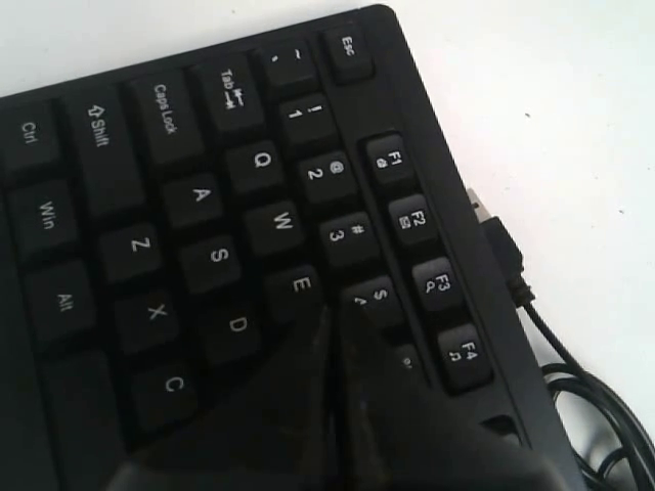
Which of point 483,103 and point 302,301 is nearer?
point 302,301

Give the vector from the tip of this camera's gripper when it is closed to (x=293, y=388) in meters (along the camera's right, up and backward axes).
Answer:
(-0.007, 0.009, 0.043)

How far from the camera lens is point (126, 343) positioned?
0.423ft

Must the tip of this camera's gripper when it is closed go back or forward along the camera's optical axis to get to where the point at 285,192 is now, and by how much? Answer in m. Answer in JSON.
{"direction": "forward", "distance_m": 0.023}

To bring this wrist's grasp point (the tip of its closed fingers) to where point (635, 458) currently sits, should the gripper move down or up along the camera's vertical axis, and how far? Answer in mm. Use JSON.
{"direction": "down", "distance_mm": 32}

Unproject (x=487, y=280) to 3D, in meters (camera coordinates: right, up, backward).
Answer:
(0.045, -0.016, -0.143)

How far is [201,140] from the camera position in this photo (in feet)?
0.473

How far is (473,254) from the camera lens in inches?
5.67

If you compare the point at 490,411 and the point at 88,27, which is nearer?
the point at 490,411

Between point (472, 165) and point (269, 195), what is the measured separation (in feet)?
0.250

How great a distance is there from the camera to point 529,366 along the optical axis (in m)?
0.138

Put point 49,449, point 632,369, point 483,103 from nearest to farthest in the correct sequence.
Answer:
point 49,449, point 632,369, point 483,103

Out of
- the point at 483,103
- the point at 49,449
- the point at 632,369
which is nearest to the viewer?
the point at 49,449

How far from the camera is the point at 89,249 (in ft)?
0.445

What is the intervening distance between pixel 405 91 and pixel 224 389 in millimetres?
101

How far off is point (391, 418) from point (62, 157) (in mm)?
119

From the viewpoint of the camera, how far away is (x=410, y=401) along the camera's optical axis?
0.073m

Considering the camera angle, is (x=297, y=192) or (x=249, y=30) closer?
(x=297, y=192)

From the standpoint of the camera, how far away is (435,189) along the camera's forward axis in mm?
148

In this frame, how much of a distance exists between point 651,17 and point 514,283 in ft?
0.412

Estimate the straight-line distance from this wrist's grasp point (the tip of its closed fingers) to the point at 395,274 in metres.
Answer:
0.034

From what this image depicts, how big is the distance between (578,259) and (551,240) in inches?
0.42

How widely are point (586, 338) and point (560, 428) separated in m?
0.041

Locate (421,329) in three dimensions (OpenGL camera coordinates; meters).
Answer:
(0.026, -0.029, -0.138)

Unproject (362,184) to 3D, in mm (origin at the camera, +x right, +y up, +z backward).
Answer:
(11, 12, -147)

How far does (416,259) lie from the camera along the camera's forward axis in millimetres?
141

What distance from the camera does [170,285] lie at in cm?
13.5
